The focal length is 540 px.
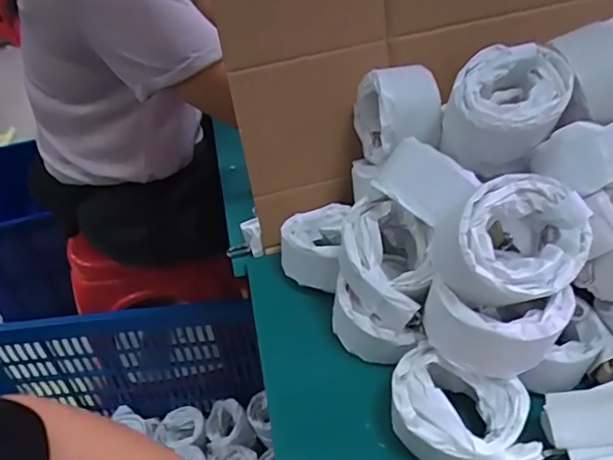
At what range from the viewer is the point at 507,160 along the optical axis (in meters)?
0.473

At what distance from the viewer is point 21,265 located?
1.455 meters

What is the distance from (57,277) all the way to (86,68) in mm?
820

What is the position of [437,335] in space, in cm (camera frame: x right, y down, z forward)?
(10.3, 8.3, 42.7)

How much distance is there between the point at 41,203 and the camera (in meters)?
1.309

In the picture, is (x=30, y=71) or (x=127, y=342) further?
(x=127, y=342)

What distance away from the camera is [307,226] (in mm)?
578

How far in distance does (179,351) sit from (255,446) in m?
0.255

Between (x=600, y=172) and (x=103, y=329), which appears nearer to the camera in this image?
(x=600, y=172)

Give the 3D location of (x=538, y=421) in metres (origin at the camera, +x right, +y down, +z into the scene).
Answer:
(0.184, 0.152, 0.433)

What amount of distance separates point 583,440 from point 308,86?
0.381m

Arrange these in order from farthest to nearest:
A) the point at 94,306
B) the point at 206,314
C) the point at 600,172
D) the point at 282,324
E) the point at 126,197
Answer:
the point at 94,306 → the point at 206,314 → the point at 126,197 → the point at 282,324 → the point at 600,172

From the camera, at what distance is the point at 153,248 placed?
0.940 m

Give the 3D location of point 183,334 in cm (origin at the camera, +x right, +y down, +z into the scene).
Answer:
(-24.1, 20.5, 104.8)

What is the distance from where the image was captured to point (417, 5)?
0.525 m

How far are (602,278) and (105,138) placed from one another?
70.4 centimetres

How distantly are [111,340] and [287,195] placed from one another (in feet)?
2.074

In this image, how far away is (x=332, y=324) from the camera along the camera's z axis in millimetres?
514

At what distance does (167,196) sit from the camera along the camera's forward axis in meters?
0.899

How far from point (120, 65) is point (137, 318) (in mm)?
487

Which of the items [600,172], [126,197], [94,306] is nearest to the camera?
[600,172]

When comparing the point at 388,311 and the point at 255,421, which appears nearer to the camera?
the point at 388,311

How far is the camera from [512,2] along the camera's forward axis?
1.911ft
